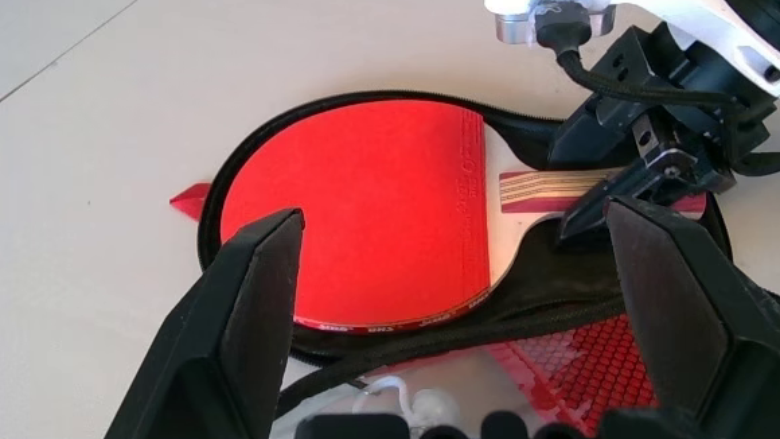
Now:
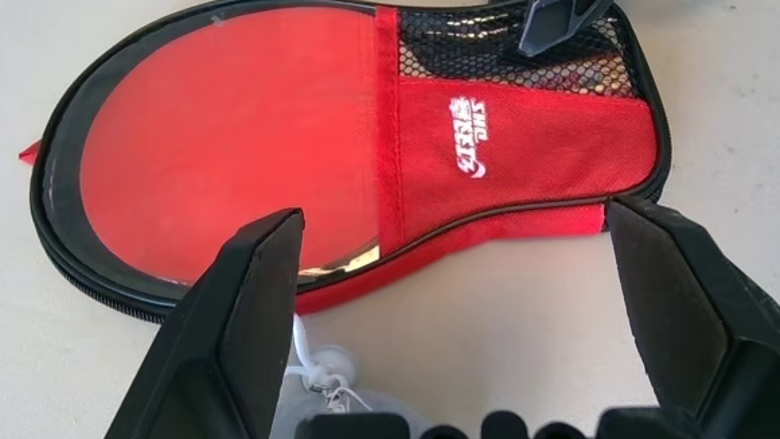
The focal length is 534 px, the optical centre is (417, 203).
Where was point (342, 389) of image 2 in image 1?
out of view
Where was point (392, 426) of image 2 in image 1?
on the gripper
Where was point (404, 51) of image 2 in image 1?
[502, 144]
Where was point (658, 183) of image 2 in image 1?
hidden
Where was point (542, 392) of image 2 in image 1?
out of view
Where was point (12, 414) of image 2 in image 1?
hidden
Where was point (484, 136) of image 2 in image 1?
hidden
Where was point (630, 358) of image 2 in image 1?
out of view
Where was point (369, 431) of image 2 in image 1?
on the gripper
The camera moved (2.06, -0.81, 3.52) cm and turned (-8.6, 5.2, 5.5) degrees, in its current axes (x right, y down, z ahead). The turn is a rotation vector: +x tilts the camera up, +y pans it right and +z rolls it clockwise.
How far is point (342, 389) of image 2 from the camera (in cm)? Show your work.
Match in image 1: out of view, so can't triangulate
Depth by eye ~ 19.5 cm
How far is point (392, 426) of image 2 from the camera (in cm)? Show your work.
Match in image 1: it moves with the camera, so can't triangulate
Depth by eye ~ 6.8 cm
